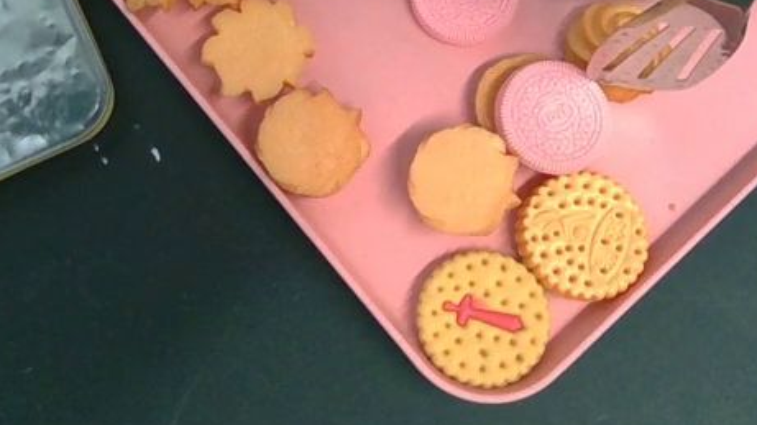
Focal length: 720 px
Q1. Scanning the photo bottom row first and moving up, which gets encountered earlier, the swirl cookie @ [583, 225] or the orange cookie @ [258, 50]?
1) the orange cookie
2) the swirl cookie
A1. 2)

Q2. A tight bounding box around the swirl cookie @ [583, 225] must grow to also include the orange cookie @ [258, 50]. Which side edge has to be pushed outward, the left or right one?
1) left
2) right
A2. 1)

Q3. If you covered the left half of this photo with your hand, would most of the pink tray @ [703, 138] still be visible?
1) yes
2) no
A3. 1)

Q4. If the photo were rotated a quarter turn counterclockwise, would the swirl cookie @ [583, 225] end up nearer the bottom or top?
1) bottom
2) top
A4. 2)

